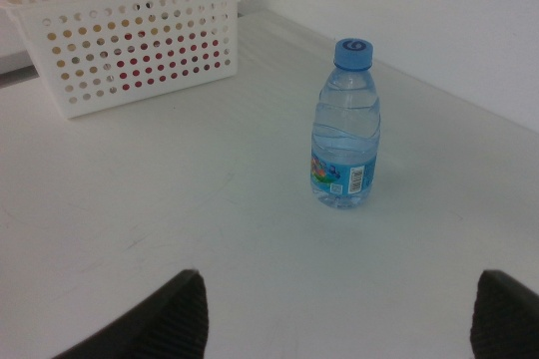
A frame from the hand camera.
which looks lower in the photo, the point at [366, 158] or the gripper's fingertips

the gripper's fingertips

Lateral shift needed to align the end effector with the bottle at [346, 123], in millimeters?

right: 15mm

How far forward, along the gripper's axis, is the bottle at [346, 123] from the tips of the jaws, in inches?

11.0in

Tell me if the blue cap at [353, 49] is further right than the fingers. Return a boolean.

true

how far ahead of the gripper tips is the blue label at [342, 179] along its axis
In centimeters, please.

29.5cm

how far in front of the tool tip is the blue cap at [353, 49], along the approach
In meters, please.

0.274m

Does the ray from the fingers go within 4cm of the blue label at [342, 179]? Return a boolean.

false

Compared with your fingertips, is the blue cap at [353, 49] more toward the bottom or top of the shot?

top

